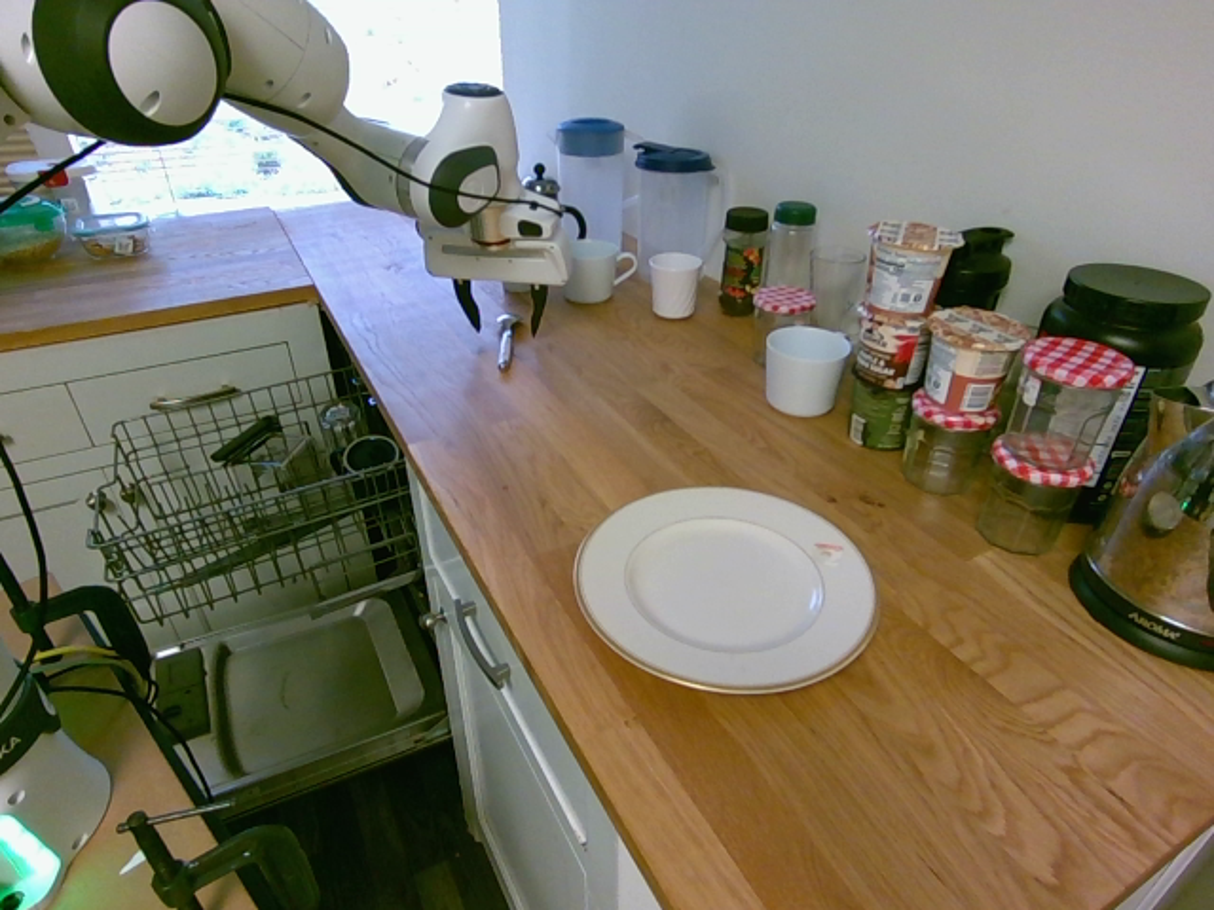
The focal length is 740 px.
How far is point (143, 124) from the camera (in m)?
0.46
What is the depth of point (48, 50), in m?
0.43
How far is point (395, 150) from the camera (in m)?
0.82
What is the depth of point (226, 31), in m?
0.54
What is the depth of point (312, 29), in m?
0.59
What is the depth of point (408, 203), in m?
0.83
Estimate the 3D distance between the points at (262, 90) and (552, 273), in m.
0.45
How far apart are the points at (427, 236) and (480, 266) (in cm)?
7.8
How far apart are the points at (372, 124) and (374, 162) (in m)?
0.05
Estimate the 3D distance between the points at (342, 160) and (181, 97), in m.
0.37
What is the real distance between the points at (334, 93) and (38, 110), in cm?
22.1
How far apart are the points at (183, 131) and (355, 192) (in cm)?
38.6
